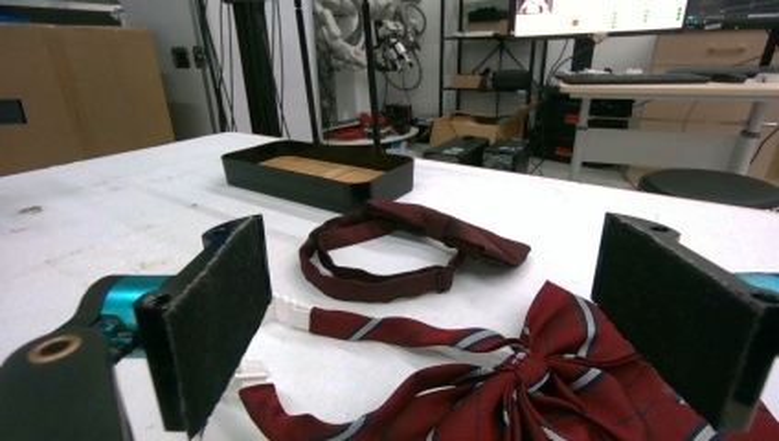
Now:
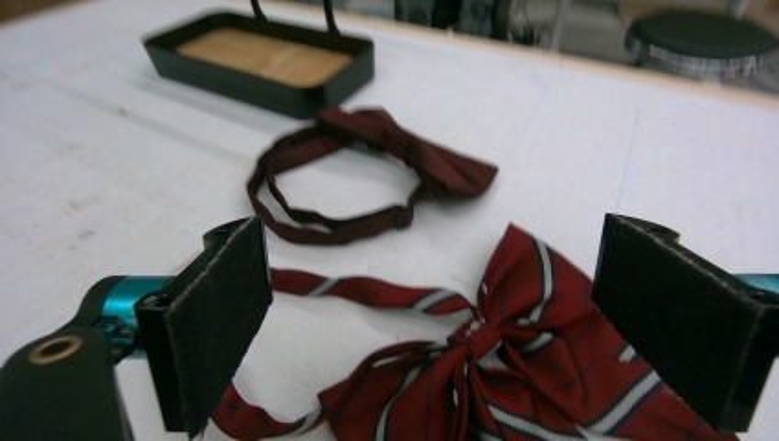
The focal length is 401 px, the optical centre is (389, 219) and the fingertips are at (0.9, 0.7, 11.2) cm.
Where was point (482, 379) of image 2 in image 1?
[533, 404]
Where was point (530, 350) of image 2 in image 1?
[580, 384]
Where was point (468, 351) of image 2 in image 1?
[516, 378]
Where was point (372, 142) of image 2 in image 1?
[413, 224]
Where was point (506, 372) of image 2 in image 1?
[558, 402]
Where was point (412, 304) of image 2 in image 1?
[453, 343]
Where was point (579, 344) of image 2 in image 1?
[634, 387]
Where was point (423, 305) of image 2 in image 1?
[465, 343]
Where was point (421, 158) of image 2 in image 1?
[459, 231]
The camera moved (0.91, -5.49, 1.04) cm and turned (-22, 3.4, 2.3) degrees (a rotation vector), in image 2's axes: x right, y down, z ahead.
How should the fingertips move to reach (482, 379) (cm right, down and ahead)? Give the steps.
Same point in image 1: (533, 404)
Lens distortion: small
Corrected for the turn = (533, 404) rotated by (22, -3.4, -2.3) degrees = (499, 232)
Shift in y = 232 − 379 = -147 px
Pixels from centre = 232 − 219 = 13 px
Depth = (focal length × move down − pixels from centre × move ahead) / shift = (401 × (-5.49) − 13 × 1.04) / (-147) = (-2201.49 − 13.52) / (-147) = -2215.01 / (-147) = 15.1 cm
Right of the camera = (x − centre x) × depth / focal length = (482 − 389) × 15.1 / 401 = 3.5 cm
Down from the camera = (y − centre y) × depth / focal length = (379 − 219) × 15.1 / 401 = 6.0 cm
Offset = (right, down, depth) − fingertips = (3.5, 6.0, 15.1) − (0.9, 0.7, 11.2) = (2.6, 5.3, 3.9) cm
Would the fingertips close on that exact spot? no
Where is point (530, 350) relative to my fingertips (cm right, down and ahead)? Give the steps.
Same point in image 1: (580, 384)
Lens distortion: small
Corrected for the turn = (580, 384) rotated by (22, -3.4, -2.3) degrees = (542, 213)
Shift in y = 213 − 350 = -137 px
Pixels from centre = 213 − 219 = -6 px
Depth = (focal length × move down − pixels from centre × move ahead) / shift = (401 × (-5.49) − (-6) × 1.04) / (-137) = (-2201.49 − (-6.24)) / (-137) = -2195.25 / (-137) = 16.0 cm
Right of the camera = (x − centre x) × depth / focal length = (530 − 389) × 16.0 / 401 = 5.6 cm
Down from the camera = (y − centre y) × depth / focal length = (350 − 219) × 16.0 / 401 = 5.2 cm
Offset = (right, down, depth) − fingertips = (5.6, 5.2, 16.0) − (0.9, 0.7, 11.2) = (4.7, 4.5, 4.8) cm
Would the fingertips close on that exact spot? no
